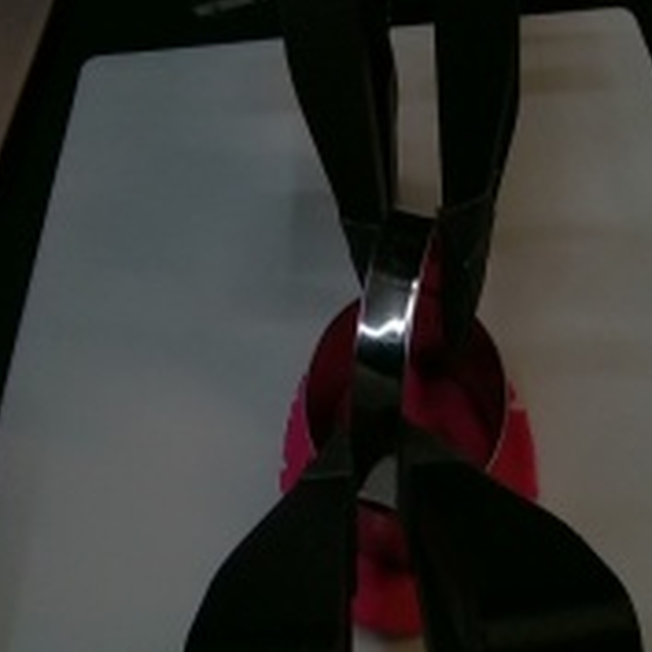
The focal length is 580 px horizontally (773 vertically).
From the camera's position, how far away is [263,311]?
19.9 centimetres

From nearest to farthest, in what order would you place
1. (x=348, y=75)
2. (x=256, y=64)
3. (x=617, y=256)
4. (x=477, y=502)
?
(x=477, y=502) < (x=348, y=75) < (x=617, y=256) < (x=256, y=64)

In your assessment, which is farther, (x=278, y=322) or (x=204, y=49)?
(x=204, y=49)

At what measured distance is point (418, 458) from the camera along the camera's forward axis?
4.84 inches

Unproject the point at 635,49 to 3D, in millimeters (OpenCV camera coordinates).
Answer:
(130, -87, 238)

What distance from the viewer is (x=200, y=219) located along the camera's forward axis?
0.218 m

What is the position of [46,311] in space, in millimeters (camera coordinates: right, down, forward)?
(-96, -3, 206)

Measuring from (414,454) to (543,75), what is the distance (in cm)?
16.4

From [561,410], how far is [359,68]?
9.7 centimetres

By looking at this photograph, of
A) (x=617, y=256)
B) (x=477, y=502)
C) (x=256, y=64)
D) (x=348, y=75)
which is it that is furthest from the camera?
(x=256, y=64)

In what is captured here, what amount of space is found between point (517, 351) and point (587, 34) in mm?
127

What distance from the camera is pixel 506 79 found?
0.463 feet

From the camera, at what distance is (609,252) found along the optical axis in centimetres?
19.6

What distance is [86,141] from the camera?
0.238 metres

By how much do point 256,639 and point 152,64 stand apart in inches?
8.73

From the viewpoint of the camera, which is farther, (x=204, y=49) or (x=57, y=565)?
(x=204, y=49)

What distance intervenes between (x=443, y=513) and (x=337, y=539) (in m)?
0.020

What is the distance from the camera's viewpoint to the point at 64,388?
0.193 metres

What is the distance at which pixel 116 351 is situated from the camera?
197 mm

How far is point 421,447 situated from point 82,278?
0.459 feet

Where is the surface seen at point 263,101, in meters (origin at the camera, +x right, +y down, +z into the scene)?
(-0.025, -0.068, 0.240)

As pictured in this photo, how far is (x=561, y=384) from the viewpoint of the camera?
177 millimetres

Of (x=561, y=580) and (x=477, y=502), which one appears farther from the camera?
(x=477, y=502)
